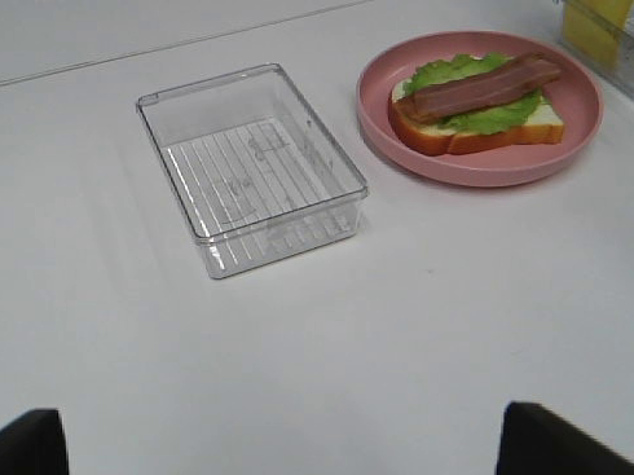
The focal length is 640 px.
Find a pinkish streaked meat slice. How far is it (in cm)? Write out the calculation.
Position in the image: (497, 87)
Edges: (405, 115), (556, 65)
Size in pixels = sqrt((556 - 405)**2 + (115 - 65)**2) = 159 px
Real size ~ 14.4 cm
Depth = focal length * real size / size in pixels = 640 * 14.4 / 159 = 58.0 cm
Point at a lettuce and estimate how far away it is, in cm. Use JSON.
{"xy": [503, 117], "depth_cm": 54.4}
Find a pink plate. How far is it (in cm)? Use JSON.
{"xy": [575, 96], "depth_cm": 57.0}
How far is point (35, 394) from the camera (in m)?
0.42
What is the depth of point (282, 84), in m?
0.56
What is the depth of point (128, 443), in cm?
39.1
